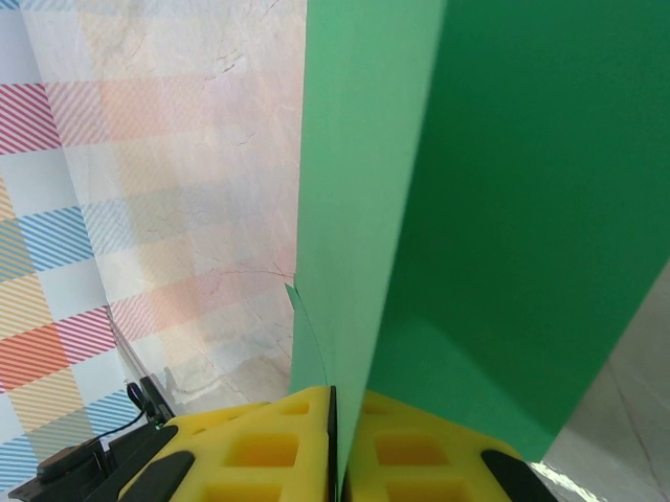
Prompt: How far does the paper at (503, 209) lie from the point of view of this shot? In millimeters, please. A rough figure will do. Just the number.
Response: 76

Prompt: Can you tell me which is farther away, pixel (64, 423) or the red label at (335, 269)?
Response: not in view

